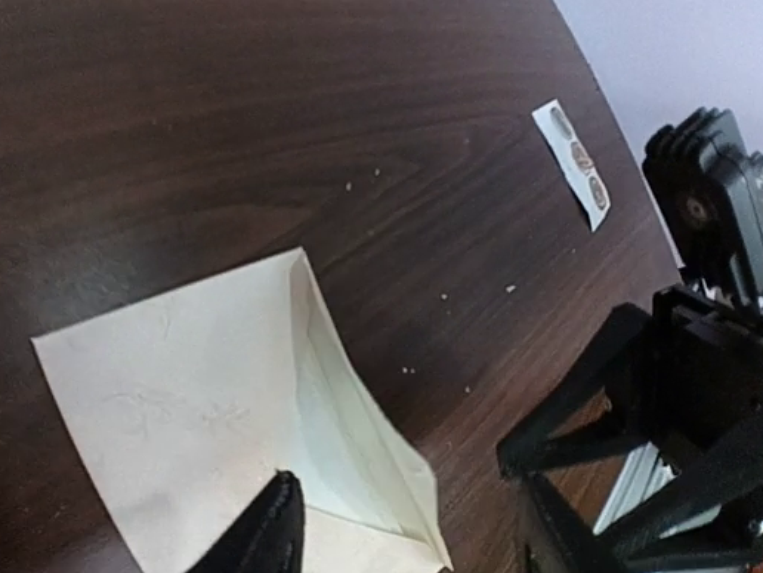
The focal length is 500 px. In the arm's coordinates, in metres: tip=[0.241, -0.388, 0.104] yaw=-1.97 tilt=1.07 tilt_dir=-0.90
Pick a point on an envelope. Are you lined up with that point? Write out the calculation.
Envelope: pixel (216, 384)
Spot straight below the gripper: (236, 476)
Offset right in the picture ≈ -0.011 m
Offset up in the picture ≈ 0.032 m
Picture right, in the arm's axes = (cos(yaw), sin(yaw)) = (cos(-1.97), sin(-1.97)) = (-0.389, -0.921)
Picture up, in the arm's axes = (-sin(yaw), cos(yaw)) = (0.921, -0.389)
Move = offset right * picture right + offset up * picture up = -0.011 * (-0.389, -0.921) + 0.032 * (0.921, -0.389) = (0.034, -0.002) m
Target = tip + move = (0.241, -0.388) + (0.034, -0.002) = (0.275, -0.390) m
Distance to move = sqrt(0.034^2 + (-0.002)^2) = 0.034 m
Lined up (within 0.02 m)? 0.034 >= 0.02, so no
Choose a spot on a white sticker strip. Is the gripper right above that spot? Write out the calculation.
White sticker strip: pixel (571, 154)
Spot straight below the gripper: (236, 476)
Offset right in the picture ≈ 0.261 m
Offset up in the picture ≈ 0.260 m
Picture right, in the arm's axes = (cos(yaw), sin(yaw)) = (cos(-1.97), sin(-1.97)) = (-0.389, -0.921)
Picture up, in the arm's axes = (-sin(yaw), cos(yaw)) = (0.921, -0.389)
Move = offset right * picture right + offset up * picture up = 0.261 * (-0.389, -0.921) + 0.260 * (0.921, -0.389) = (0.138, -0.342) m
Target = tip + move = (0.241, -0.388) + (0.138, -0.342) = (0.379, -0.730) m
Distance to move = sqrt(0.138^2 + (-0.342)^2) = 0.369 m
Lined up (within 0.02 m)? 0.369 >= 0.02, so no
